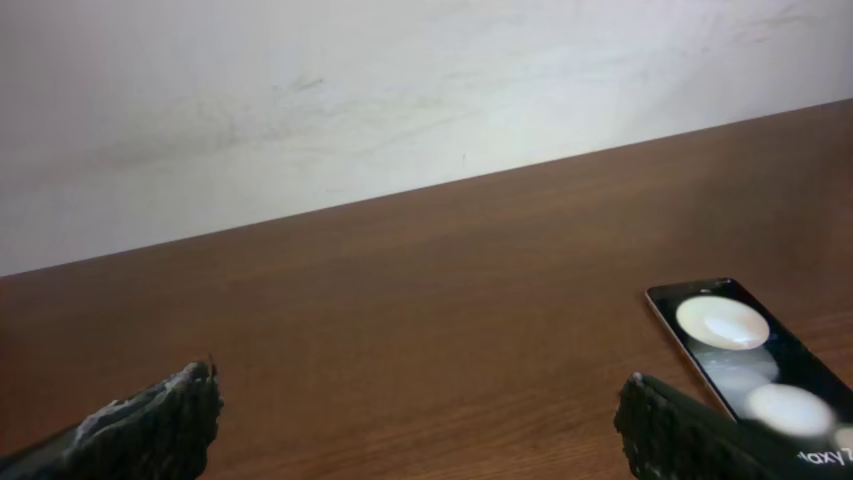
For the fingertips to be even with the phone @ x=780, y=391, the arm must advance 4.8 inches.
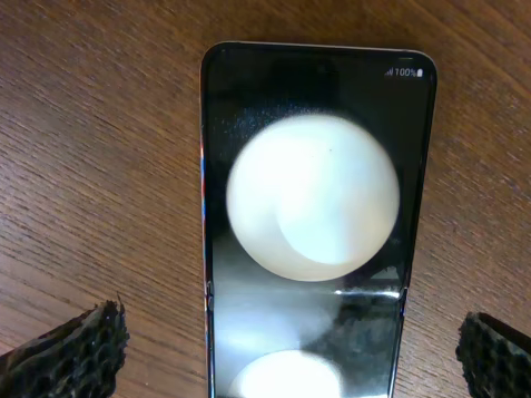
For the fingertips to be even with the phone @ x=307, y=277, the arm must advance 1.3 inches.
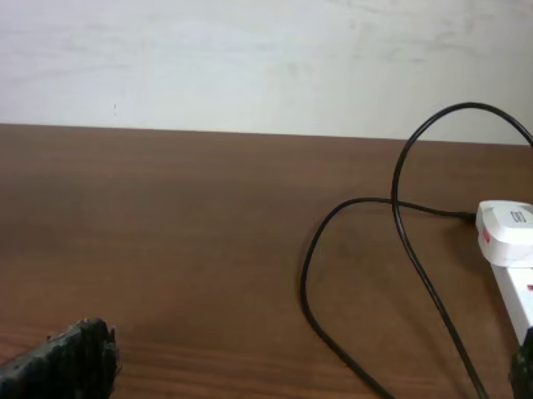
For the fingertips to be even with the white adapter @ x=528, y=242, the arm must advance 8.3 inches.
